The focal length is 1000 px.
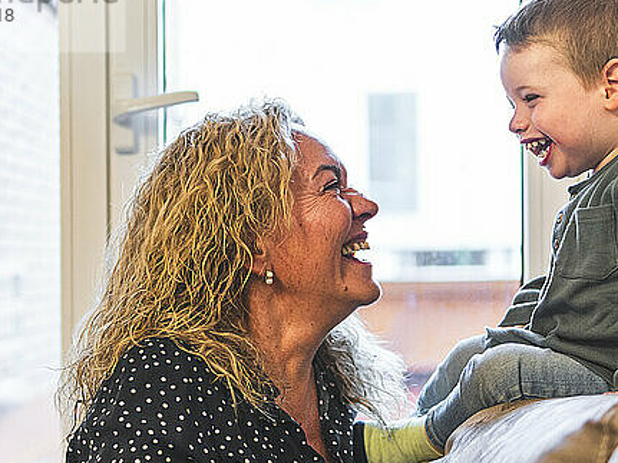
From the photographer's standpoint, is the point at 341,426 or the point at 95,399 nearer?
the point at 95,399

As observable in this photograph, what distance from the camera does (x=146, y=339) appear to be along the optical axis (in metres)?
1.30

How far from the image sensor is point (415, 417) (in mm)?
1629

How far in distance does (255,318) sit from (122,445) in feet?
1.11

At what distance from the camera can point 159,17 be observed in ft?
6.60

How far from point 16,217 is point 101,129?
0.83 feet

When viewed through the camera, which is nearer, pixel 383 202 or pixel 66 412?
pixel 66 412

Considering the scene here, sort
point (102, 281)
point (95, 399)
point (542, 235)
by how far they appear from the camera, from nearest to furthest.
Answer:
point (95, 399), point (102, 281), point (542, 235)

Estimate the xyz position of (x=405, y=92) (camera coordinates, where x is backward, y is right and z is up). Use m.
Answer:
(-2.01, 0.19, 0.28)

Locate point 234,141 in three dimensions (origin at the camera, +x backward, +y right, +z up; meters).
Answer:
(-1.44, -0.11, 0.13)

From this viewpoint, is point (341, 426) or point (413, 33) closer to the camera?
point (341, 426)

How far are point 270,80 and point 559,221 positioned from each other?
76 cm

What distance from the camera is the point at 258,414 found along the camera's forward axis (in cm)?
134

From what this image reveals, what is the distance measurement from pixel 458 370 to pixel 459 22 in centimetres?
76

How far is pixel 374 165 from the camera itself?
2024 mm

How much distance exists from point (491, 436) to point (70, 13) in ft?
4.31

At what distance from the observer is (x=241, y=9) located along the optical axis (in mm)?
2028

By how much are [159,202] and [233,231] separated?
118 millimetres

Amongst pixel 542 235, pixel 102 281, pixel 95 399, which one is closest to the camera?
pixel 95 399

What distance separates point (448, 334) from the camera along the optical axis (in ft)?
6.56

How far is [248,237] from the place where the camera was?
4.65ft

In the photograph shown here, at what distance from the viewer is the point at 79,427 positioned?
1255mm

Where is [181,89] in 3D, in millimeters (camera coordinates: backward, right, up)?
(-2021, -255, 284)
